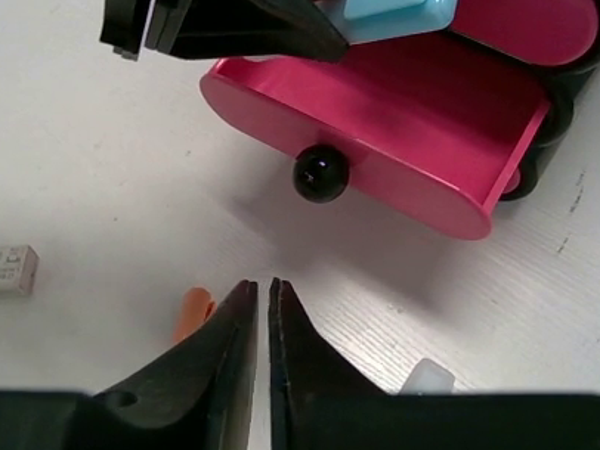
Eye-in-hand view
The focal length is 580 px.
Comparing how far point (319, 387) and point (158, 214) are from the camera, the farther is point (158, 214).
Comparing how far point (121, 28) and point (104, 245) are from the camera, the farther is point (104, 245).
Comparing how far point (580, 22) and point (560, 257) are from the camera, the farther is point (560, 257).
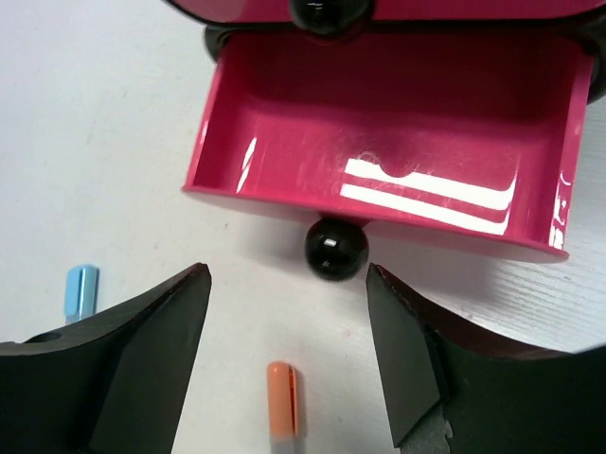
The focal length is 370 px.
Comparing how far point (412, 238) and point (84, 109) are from the camera, the farther is point (84, 109).
Comparing how far point (507, 160) and point (294, 380) are from the camera, the farther is point (294, 380).
Comparing how far point (276, 64) and point (169, 327) are from the camera, the farther is point (276, 64).
